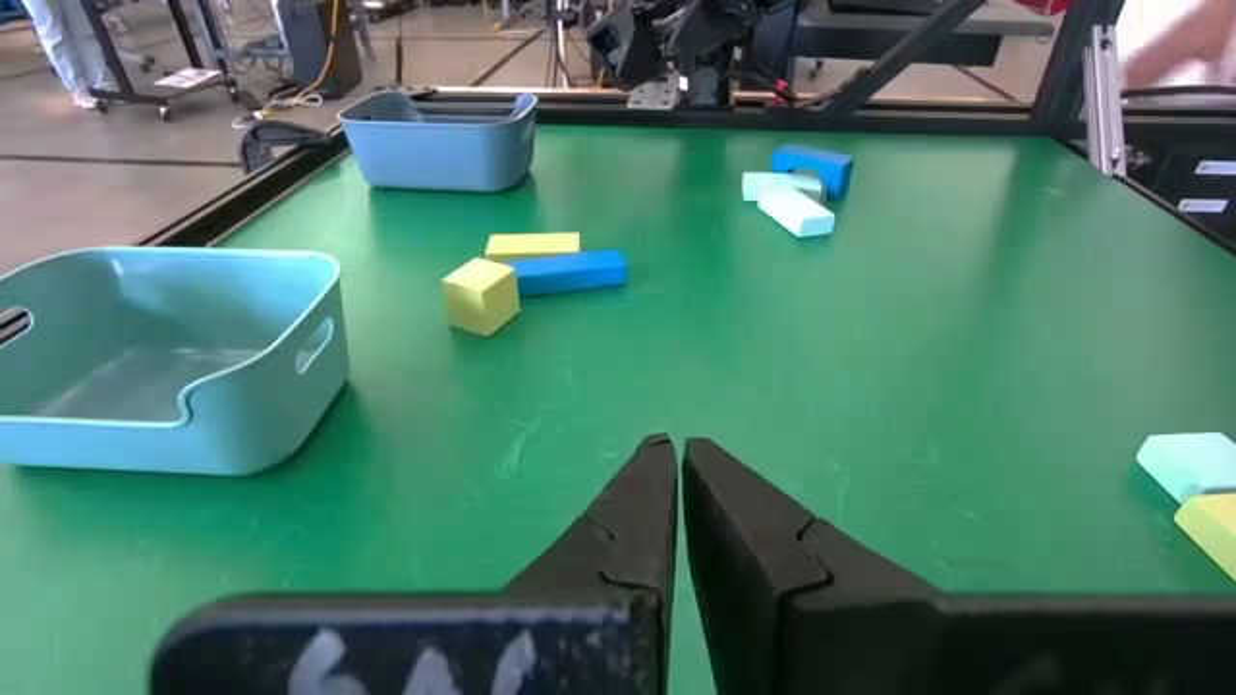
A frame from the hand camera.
**Advising a photographer using on-camera flash on two matching objects: which risks being underexposed, the blue block near [593, 269] or the pale mint block near [1186, 462]?
[1] the blue block [2] the pale mint block**
[1] the blue block

**On a mirror-reversed display of this view, which side of the pale mint block near [1186, 462] would the yellow rectangular block near [477, 288] show up on, left or right?
[1] left [2] right**
[2] right

**Moving the pale mint block near [1186, 462] only sideways to close the gap with the blue block near [593, 269], does it go right or left?
[1] left [2] right**
[1] left

**To make the pale mint block near [1186, 462] as far from the camera as the blue block near [593, 269], which way would the pale mint block near [1186, 462] need to move, toward the camera or away from the camera?
[1] toward the camera [2] away from the camera**
[2] away from the camera

